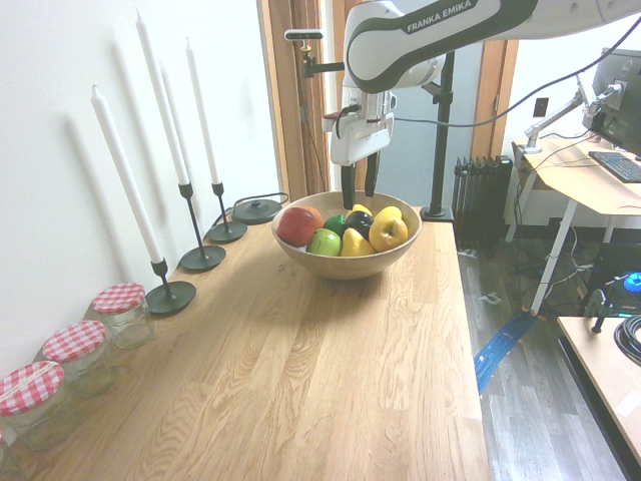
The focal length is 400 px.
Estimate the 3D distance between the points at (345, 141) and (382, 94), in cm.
10.9
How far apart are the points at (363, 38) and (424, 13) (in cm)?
8.7
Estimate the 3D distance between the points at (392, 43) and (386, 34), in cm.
1.5
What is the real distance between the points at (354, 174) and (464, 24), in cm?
31.3
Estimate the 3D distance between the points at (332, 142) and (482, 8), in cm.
29.5
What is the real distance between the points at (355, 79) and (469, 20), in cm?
16.9
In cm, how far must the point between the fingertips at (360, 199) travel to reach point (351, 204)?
4.9
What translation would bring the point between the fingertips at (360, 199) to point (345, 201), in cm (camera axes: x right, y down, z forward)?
-3.3, 0.8, -3.8
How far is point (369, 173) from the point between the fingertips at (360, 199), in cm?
5.9
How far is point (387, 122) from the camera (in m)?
0.789
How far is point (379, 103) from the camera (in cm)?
68.7
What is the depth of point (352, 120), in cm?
66.5
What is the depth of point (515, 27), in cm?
45.9
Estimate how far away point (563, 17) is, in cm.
44.7
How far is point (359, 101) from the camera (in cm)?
68.3
